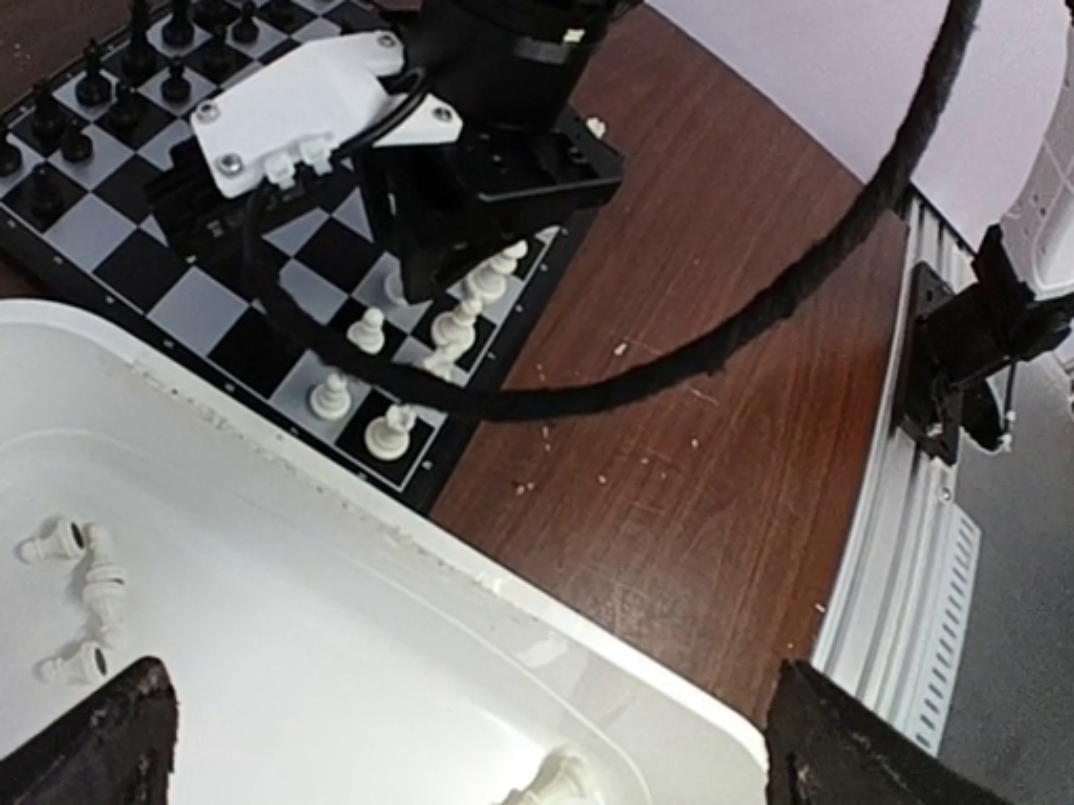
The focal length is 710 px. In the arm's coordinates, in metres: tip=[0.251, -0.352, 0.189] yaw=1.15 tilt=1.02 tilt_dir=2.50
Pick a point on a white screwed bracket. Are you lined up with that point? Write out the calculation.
White screwed bracket: pixel (301, 114)
Where the gripper would land, going straight down: (320, 724)
Gap right in the picture: about -0.039 m
Gap up in the picture: about 0.154 m
Picture right, in the arm's axes = (cos(yaw), sin(yaw)) = (cos(1.15), sin(1.15)) = (0.408, 0.913)
Picture up, in the arm's axes = (-sin(yaw), cos(yaw)) = (-0.913, 0.408)
Move = gap right * picture right + gap up * picture up = -0.039 * (0.408, 0.913) + 0.154 * (-0.913, 0.408) = (-0.157, 0.027) m
Goal = tip + move = (0.251, -0.352) + (-0.157, 0.027) = (0.094, -0.325) m
Length of the move = sqrt((-0.157)^2 + 0.027^2) = 0.159 m
Lined up (within 0.02 m)? 0.159 >= 0.02, so no
